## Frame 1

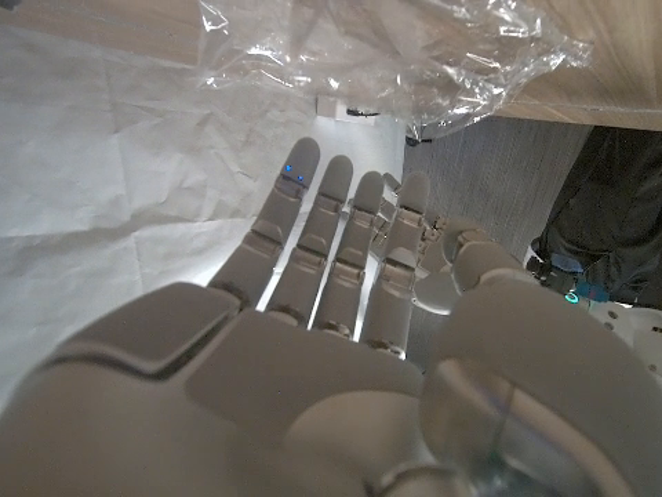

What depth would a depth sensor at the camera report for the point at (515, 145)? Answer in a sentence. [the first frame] The camera's distance to the point at (515, 145) comes out to 1570 mm.
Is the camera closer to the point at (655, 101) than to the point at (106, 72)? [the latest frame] Yes
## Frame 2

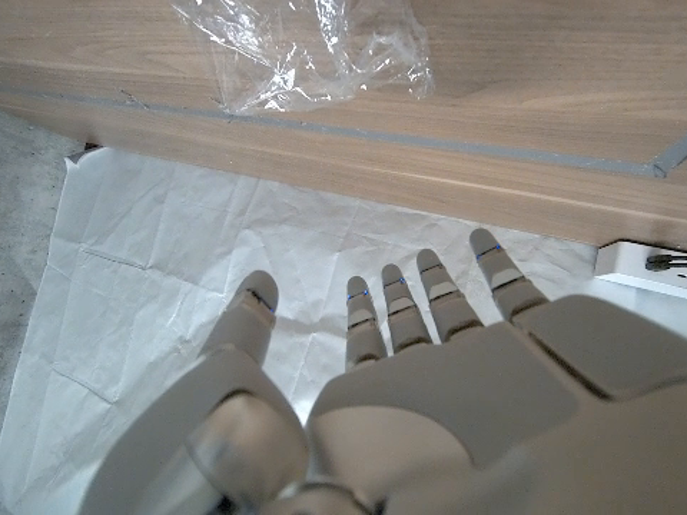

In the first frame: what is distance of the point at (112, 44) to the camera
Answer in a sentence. The distance from the camera to the point at (112, 44) is 450 mm.
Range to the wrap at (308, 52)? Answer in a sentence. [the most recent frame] Measured from the camera, the wrap at (308, 52) is 239 mm away.
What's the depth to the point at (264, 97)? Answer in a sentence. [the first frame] The camera is separated from the point at (264, 97) by 659 mm.
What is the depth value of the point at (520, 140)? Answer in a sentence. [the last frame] Seen from the camera, the point at (520, 140) lies at a depth of 275 mm.
